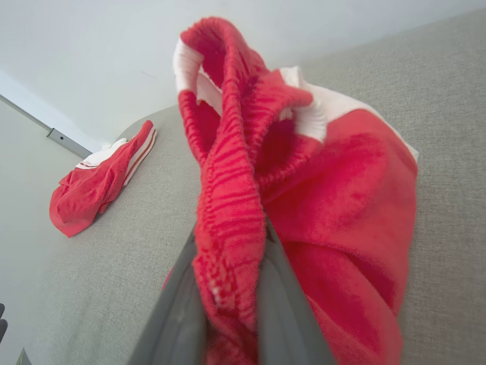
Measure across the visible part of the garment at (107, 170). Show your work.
Real span ~ 22.4 cm
Opposite edges: (53, 223), (153, 127)
Span in the image = sqrt((153 - 53)**2 + (223 - 127)**2) = 139 px
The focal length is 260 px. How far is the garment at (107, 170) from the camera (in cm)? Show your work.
Depth = focal length * real span / span in the image = 260 * 22.4 / 139 = 41.9 cm
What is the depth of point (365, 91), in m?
0.237
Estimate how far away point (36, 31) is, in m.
0.648
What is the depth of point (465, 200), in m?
0.146
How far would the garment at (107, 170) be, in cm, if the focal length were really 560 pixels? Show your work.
Depth = focal length * real span / span in the image = 560 * 22.4 / 139 = 90.2 cm
